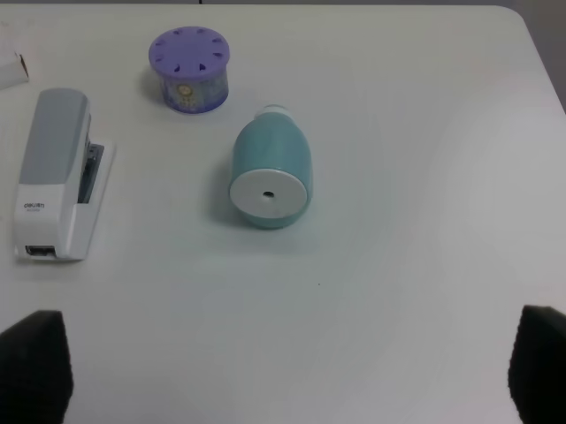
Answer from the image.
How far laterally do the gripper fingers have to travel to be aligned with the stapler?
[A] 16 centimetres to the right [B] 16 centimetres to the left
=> [B]
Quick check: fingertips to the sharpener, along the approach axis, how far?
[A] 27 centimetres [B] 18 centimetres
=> [A]
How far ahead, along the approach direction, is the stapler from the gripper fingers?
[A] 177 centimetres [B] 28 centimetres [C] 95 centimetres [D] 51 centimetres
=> [B]
